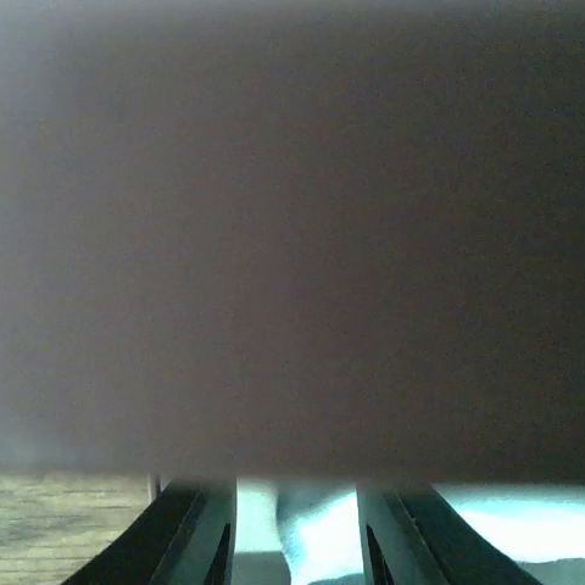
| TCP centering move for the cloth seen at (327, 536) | right: 0.2 in, down: 0.7 in |
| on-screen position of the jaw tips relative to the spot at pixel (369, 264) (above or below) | below |
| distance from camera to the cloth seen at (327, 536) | 4.0 in |
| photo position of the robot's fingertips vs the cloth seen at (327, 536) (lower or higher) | higher |
